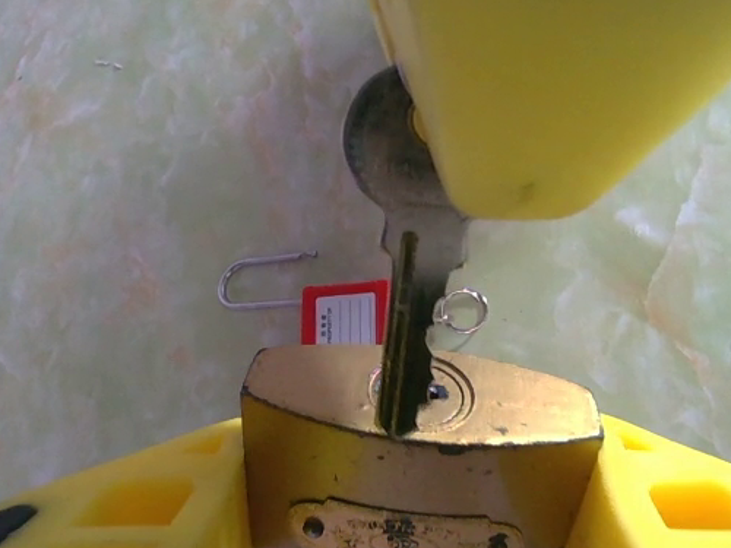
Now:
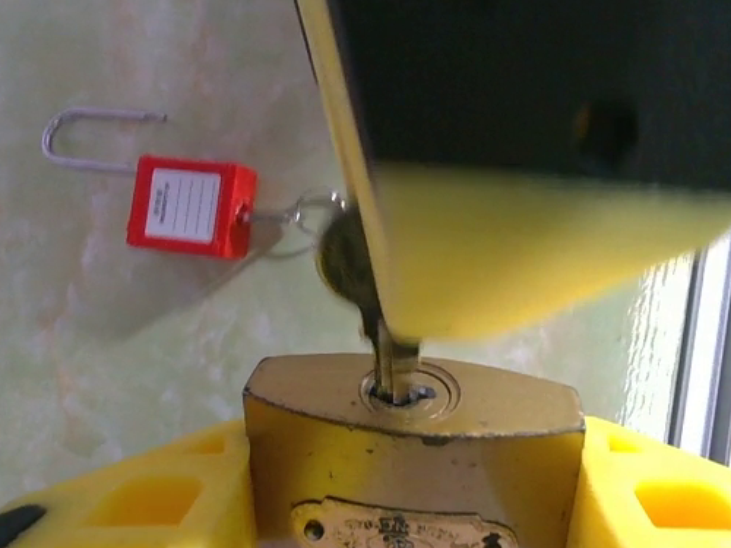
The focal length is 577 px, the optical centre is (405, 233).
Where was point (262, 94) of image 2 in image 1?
hidden
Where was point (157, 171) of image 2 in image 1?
[319, 299]
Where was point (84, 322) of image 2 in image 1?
hidden
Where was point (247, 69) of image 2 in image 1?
hidden
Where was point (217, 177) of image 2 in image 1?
[371, 295]
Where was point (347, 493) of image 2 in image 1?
moved
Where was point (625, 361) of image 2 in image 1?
out of view
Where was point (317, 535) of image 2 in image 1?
moved
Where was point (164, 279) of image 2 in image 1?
hidden
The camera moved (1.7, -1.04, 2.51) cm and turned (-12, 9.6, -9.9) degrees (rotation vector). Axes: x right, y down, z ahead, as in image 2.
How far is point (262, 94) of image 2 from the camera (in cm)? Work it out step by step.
In image 1: hidden, so can't triangulate
Depth ≈ 25.4 cm
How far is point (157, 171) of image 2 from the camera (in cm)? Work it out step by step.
In image 1: (319, 299)
Lens distortion: small
Corrected for the turn = (319, 299) rotated by (12, -9.6, 9.9) degrees = (217, 153)
Shift in x = 217 − 157 = 60 px
Pixels from centre = 217 − 405 = -188 px
Depth = (focal length × move right − pixels from centre × move ahead) ÷ shift = (577 × 1.7 − (-188) × 2.51) ÷ 60 = (980.9 − (-471.88)) ÷ 60 = 1452.78 ÷ 60 = 24.2 cm
